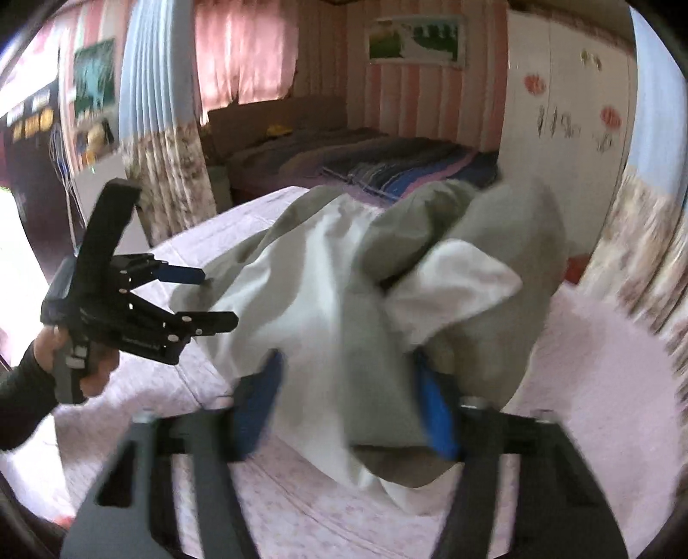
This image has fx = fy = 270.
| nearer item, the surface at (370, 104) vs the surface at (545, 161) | The surface at (545, 161). |
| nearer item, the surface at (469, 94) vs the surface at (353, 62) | The surface at (469, 94). |
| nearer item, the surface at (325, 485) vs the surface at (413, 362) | The surface at (413, 362). |
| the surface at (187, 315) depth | 16 cm. |
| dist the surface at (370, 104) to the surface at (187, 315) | 367 cm. |
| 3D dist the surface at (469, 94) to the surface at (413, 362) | 322 cm. |
